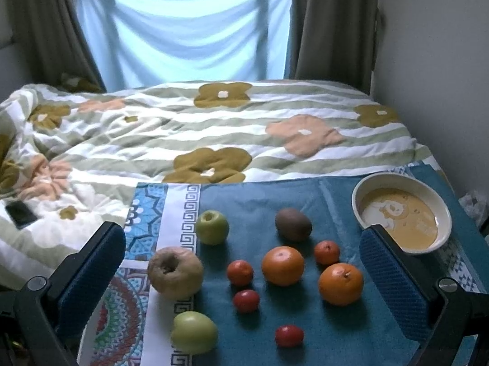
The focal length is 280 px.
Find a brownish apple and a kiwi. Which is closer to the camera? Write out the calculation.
Brownish apple: at (175, 271), depth ≈ 30.8 cm
Kiwi: at (292, 224), depth ≈ 40.3 cm
Comparison: 30.8 < 40.3
Closer to the camera: brownish apple
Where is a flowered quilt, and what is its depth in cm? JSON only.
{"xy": [201, 136], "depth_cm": 102.3}
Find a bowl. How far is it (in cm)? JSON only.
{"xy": [445, 212], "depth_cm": 40.0}
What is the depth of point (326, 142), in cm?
98.7
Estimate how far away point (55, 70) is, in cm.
141.6
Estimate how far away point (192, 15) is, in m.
1.485
